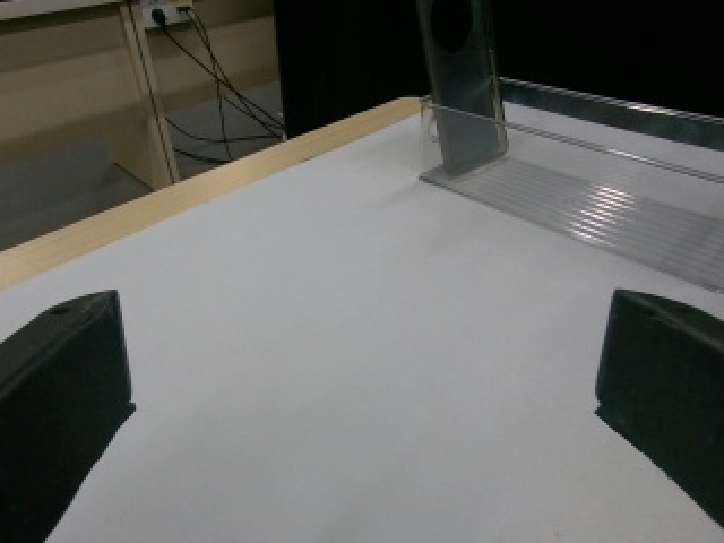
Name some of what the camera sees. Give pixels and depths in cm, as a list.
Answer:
- case [460, 80]: 43.6 cm
- tray [625, 216]: 39.7 cm

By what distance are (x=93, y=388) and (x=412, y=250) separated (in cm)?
31.6

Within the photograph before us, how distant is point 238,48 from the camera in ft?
5.529

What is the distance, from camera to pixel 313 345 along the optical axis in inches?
11.71

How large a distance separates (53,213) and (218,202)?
1675 millimetres

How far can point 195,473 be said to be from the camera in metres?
0.228

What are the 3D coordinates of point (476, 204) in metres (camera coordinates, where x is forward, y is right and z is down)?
(0.436, 0.098, -0.058)

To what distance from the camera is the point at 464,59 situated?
0.431m

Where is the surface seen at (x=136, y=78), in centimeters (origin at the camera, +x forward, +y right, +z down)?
(150.6, -71.7, -61.6)

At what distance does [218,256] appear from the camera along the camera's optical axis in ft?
1.224

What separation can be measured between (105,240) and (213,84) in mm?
1433

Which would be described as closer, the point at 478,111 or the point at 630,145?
the point at 630,145

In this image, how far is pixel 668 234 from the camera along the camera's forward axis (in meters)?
0.380

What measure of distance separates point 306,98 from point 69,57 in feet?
2.334

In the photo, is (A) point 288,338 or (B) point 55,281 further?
(B) point 55,281

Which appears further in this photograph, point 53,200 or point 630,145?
point 53,200

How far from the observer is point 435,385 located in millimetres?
274

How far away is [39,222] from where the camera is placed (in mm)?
1695
